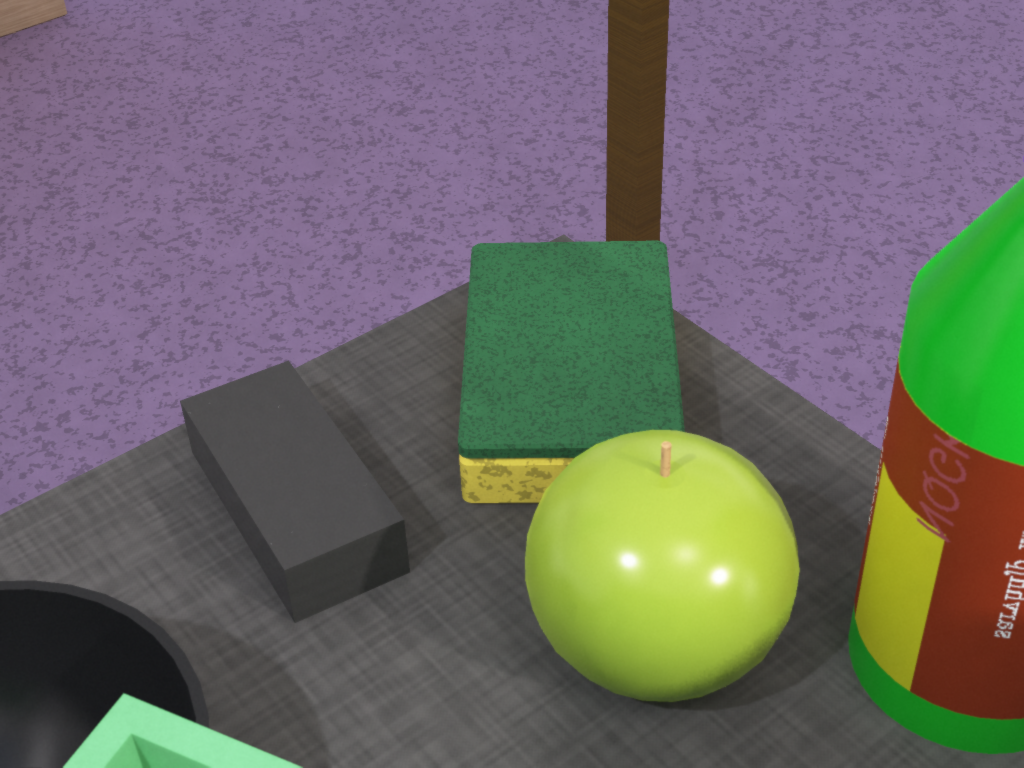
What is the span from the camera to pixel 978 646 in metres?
0.365

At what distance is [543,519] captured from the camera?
0.388 meters

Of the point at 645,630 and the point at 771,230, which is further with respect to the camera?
the point at 771,230

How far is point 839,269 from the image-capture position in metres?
1.859

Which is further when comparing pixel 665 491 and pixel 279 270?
pixel 279 270

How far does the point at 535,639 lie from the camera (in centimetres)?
42.5

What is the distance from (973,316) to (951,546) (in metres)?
0.061

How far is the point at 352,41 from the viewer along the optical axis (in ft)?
7.712

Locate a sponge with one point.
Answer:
(561, 359)

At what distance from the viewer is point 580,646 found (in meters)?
0.379

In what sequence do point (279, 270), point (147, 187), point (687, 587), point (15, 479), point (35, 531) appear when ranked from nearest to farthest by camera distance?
1. point (687, 587)
2. point (35, 531)
3. point (15, 479)
4. point (279, 270)
5. point (147, 187)

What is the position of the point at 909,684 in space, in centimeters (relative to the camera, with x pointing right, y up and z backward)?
(10.4, -7.8, -38.7)

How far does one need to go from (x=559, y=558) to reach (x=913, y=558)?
87 millimetres

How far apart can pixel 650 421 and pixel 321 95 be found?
1.856 m

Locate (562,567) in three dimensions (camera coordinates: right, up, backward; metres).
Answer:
(0.013, -0.046, -0.376)

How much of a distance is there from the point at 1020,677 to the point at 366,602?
0.182 meters

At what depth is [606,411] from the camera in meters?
0.458

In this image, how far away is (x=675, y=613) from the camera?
365mm
